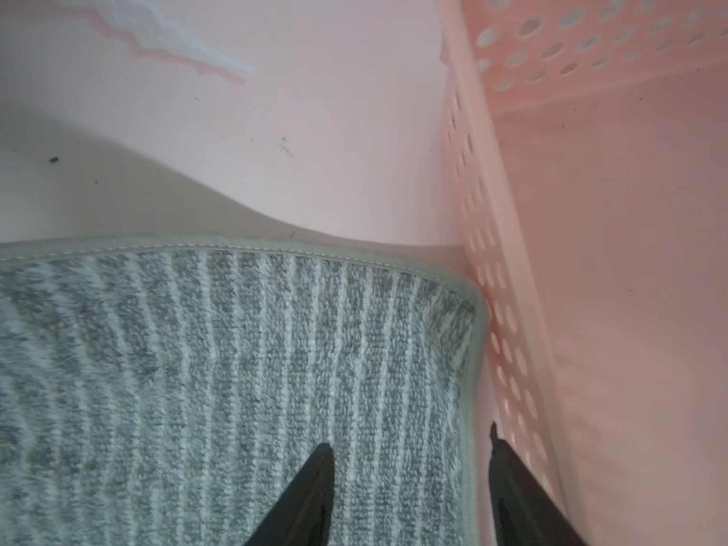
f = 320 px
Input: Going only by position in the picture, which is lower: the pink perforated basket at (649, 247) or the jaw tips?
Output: the jaw tips
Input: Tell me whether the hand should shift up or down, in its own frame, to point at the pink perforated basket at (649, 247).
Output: up
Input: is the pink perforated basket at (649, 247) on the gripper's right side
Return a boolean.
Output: true
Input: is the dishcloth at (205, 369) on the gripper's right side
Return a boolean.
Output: false
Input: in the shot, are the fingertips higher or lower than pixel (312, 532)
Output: higher
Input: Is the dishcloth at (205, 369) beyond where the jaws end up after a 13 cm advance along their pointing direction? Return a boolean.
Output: false
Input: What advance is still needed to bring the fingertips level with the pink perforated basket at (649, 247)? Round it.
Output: 9 cm
